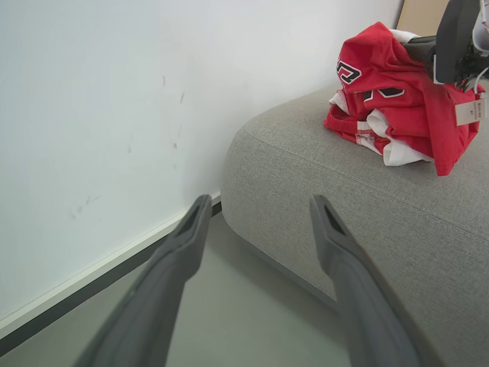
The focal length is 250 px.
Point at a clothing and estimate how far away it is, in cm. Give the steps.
Location: (391, 102)
Edge pixels: (337, 63), (469, 145)
Span in the image = √((469 − 337)² + (145 − 63)²) = 155 px
Real span ≈ 20.4 cm
Distance from the camera = focal length × real span / span in the image = 250 × 20.4 / 155 = 32.9 cm
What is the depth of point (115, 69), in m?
0.358
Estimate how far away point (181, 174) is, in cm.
54.5
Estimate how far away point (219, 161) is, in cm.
62.3
